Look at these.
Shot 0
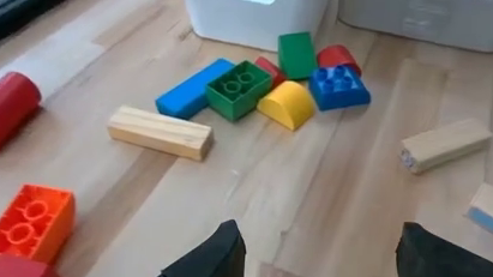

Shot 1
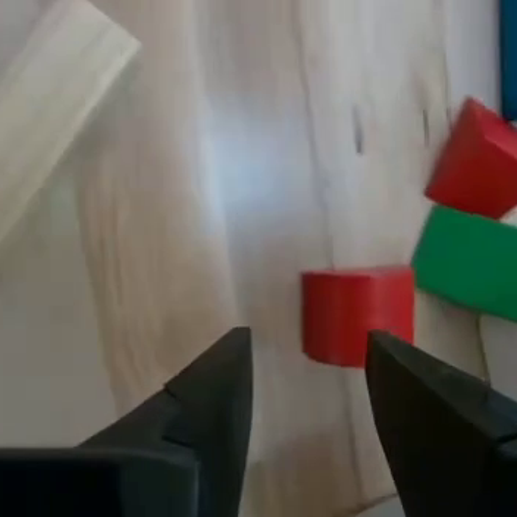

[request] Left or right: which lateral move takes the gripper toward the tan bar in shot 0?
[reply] Left
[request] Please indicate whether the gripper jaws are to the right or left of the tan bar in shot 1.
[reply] Right
